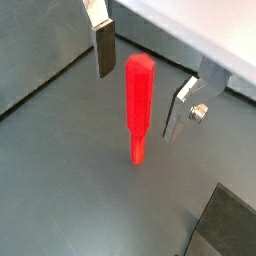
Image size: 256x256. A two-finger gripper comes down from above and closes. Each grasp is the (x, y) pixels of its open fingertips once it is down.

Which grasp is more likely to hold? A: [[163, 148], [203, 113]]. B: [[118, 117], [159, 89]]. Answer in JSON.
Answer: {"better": "B", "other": "misses"}

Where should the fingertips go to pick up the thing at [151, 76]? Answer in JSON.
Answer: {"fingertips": [[114, 101], [164, 102]]}

